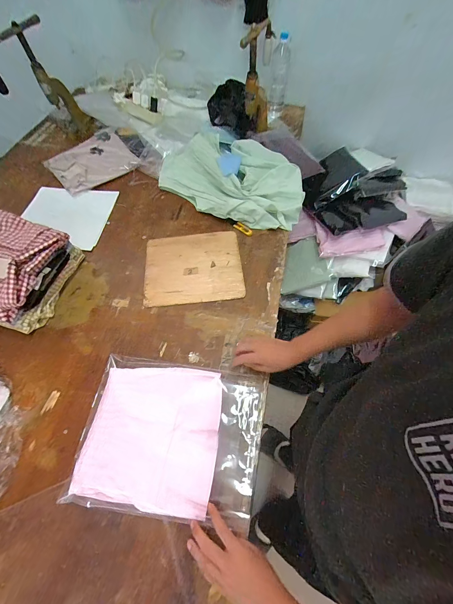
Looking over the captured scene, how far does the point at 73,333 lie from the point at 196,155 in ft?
2.275

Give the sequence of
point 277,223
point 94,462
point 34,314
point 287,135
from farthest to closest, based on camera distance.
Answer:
point 287,135 > point 277,223 > point 34,314 > point 94,462

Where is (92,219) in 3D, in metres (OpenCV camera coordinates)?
(-0.477, -0.295, 0.906)

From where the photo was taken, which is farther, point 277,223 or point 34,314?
point 277,223

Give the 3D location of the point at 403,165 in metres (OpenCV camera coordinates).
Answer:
(0.849, -0.657, 1.224)

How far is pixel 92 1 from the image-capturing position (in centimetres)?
101.6

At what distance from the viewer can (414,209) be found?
121.2 cm

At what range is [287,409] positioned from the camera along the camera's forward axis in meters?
1.212

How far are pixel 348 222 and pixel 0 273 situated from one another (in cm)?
122.1

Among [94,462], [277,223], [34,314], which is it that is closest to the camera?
[94,462]

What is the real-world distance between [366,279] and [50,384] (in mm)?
1282

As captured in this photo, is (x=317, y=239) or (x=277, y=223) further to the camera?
(x=317, y=239)

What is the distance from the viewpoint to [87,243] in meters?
0.926

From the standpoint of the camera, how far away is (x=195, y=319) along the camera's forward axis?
2.262 feet

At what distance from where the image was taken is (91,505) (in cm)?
48.0

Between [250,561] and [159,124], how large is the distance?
138.8 cm

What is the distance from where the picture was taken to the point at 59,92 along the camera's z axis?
0.969 m

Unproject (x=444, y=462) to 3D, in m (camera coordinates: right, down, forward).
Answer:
(0.174, 0.129, 0.204)

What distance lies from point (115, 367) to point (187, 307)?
0.232 metres

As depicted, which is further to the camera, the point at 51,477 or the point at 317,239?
the point at 317,239

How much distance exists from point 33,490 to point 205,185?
3.046 ft

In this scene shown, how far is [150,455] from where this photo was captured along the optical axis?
1.644ft

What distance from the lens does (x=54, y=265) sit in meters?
0.665
